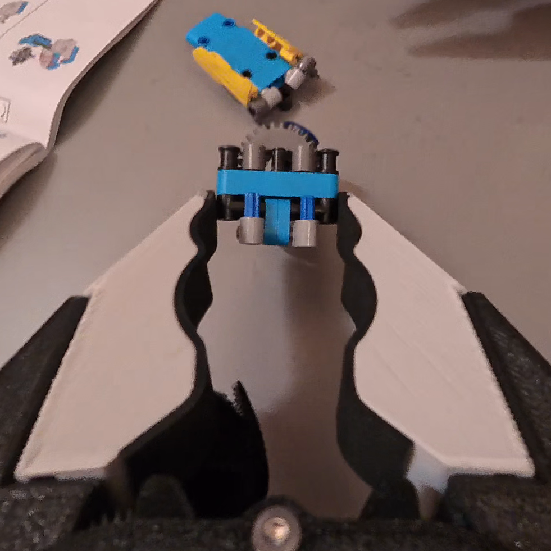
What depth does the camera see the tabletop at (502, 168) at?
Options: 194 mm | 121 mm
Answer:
194 mm
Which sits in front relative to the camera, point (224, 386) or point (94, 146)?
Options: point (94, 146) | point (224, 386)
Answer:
point (224, 386)
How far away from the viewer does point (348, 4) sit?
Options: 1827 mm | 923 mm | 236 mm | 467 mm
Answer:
236 mm
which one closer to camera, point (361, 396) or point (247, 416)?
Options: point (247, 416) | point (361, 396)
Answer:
point (361, 396)
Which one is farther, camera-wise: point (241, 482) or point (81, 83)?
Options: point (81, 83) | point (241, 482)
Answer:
point (81, 83)
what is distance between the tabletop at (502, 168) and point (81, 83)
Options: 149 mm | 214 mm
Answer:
214 mm
